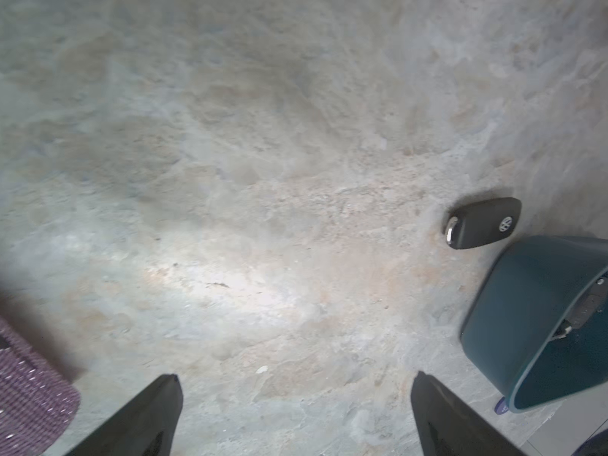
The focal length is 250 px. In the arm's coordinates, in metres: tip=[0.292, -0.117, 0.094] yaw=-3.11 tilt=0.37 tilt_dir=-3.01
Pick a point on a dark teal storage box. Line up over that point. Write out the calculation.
Dark teal storage box: pixel (547, 269)
Spot straight below the gripper: (252, 270)
Offset right in the image ≈ 0.230 m
Offset up in the image ≈ -0.022 m
Image right, in the arm's axes = (cos(yaw), sin(yaw)) = (cos(-3.11), sin(-3.11)) = (-1.000, -0.032)
Image up, in the arm's axes = (-sin(yaw), cos(yaw)) = (0.032, -1.000)
Move = offset right × image right + offset up × image up = 0.230 × (-1.000, -0.032) + (-0.022) × (0.032, -1.000) = (-0.231, 0.015) m
New position = tip + move = (0.292, -0.117) + (-0.231, 0.015) = (0.061, -0.102) m
Distance to move = √((-0.231)² + 0.015²) = 0.231 m
Lined up already (within 0.02 m)? 0.231 ≥ 0.02, so no
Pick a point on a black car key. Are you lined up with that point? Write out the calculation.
Black car key: pixel (483, 222)
Spot straight below the gripper: (252, 270)
Offset right in the image ≈ 0.175 m
Offset up in the image ≈ 0.014 m
Image right, in the arm's axes = (cos(yaw), sin(yaw)) = (cos(-3.11), sin(-3.11)) = (-1.000, -0.032)
Image up, in the arm's axes = (-sin(yaw), cos(yaw)) = (0.032, -1.000)
Move = offset right × image right + offset up × image up = 0.175 × (-1.000, -0.032) + 0.014 × (0.032, -1.000) = (-0.175, -0.020) m
New position = tip + move = (0.292, -0.117) + (-0.175, -0.020) = (0.117, -0.137) m
Distance to move = √((-0.175)² + (-0.020)²) = 0.176 m
Lined up (within 0.02 m)? 0.176 ≥ 0.02, so no
